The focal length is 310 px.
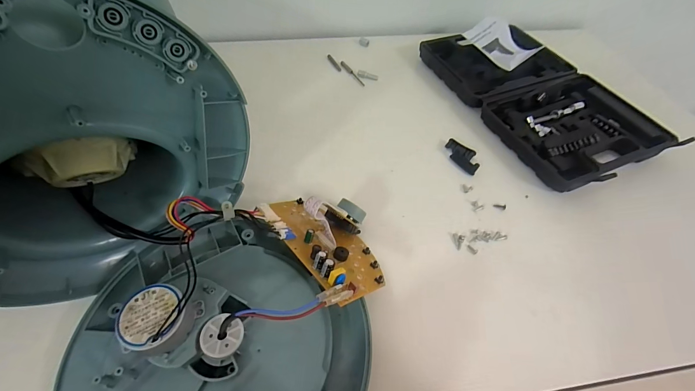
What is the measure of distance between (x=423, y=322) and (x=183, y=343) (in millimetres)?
212

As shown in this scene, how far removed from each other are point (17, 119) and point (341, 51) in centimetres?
45.2

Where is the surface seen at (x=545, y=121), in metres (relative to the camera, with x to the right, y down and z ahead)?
(0.290, -0.109, 0.458)

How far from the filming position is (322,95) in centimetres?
49.1

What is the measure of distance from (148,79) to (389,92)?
34.7 cm

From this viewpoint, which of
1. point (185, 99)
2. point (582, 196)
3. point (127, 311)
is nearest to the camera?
point (127, 311)

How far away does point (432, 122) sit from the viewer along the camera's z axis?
1.502 feet

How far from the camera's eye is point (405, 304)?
31.1cm

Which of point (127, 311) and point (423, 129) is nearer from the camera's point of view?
point (127, 311)

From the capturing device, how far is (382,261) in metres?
0.33

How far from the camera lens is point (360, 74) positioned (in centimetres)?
51.6

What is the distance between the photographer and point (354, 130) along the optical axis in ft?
1.47

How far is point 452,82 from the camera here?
0.49 metres

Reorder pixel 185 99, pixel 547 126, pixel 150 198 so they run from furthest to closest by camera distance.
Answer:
pixel 547 126 > pixel 150 198 > pixel 185 99

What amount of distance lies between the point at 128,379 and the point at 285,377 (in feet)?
0.39

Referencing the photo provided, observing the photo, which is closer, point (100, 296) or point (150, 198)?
point (100, 296)

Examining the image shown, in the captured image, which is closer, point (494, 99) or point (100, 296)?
point (100, 296)

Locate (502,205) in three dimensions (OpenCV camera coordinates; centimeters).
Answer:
(18.6, 1.2, 37.5)

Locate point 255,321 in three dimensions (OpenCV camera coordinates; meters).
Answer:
(-0.080, 0.109, 0.271)

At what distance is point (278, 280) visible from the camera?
29.8cm

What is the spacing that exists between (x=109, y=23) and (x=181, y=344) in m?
0.23

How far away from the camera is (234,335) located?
254mm

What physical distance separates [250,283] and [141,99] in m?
0.18
